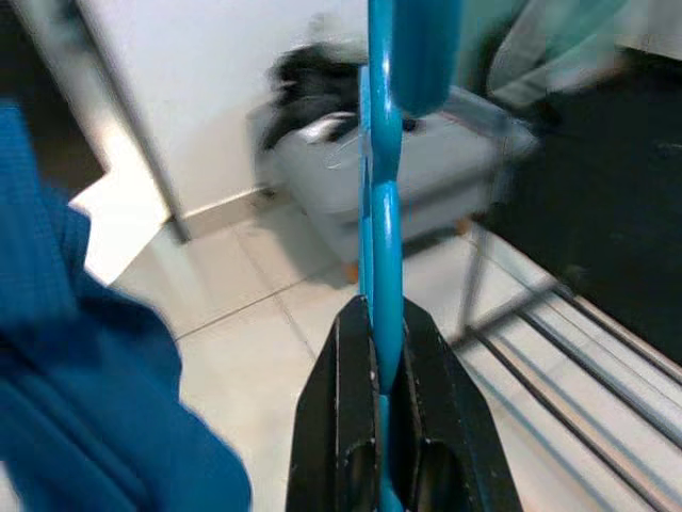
### Camera distance of the point at (482, 435)? Measure in centimeters. Just the number.
6.8

### What depth does the camera see the point at (113, 98) at? Measure in centimeters. Just the number.
102.0

### is the point at (308, 127) closer than 40 cm to the camera
(yes/no)
No

### Estimate the depth separation of the point at (140, 111) relative to the point at (432, 334). Measure in centimeters. Just the number.
94.9

### Which of the point at (396, 76) and the point at (537, 361) is at the greater distance from the camera?
point at (537, 361)

